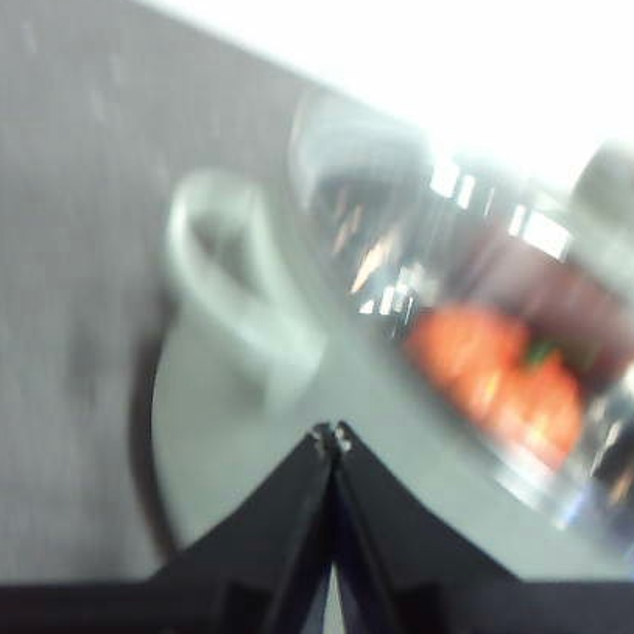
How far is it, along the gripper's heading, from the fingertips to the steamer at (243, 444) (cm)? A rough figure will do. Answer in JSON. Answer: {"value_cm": 8}
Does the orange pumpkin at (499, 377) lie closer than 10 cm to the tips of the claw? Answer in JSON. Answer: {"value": false}
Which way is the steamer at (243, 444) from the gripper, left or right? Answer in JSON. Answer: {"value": "left"}
